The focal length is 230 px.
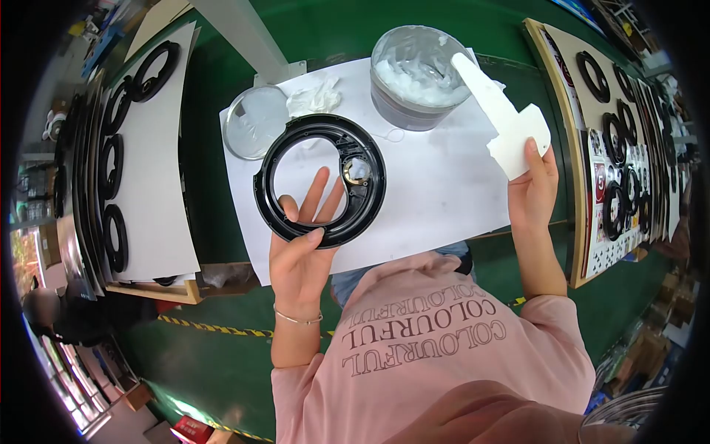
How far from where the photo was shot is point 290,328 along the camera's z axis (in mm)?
270

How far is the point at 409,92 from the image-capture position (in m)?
0.219

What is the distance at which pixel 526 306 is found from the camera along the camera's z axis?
26.2 centimetres

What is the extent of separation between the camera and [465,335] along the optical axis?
0.658 ft

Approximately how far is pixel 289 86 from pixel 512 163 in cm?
33.8

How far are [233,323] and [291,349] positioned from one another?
1202mm

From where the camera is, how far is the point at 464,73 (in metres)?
0.169

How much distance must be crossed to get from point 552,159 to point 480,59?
0.239 metres

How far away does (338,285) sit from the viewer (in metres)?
0.519

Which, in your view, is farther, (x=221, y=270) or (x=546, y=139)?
(x=221, y=270)

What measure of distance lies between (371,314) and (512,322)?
171 mm

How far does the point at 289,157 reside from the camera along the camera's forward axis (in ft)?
1.063

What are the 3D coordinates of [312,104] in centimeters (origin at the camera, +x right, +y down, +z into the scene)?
(-6.9, -16.8, 29.1)

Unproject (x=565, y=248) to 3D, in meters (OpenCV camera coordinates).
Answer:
(0.431, 0.055, 0.329)

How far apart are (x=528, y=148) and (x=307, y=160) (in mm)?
300

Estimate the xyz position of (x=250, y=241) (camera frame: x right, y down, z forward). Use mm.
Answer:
(-184, 33, 351)

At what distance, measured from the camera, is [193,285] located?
0.329 metres

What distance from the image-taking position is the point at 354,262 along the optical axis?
1.146ft

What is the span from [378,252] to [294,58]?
2.598 feet
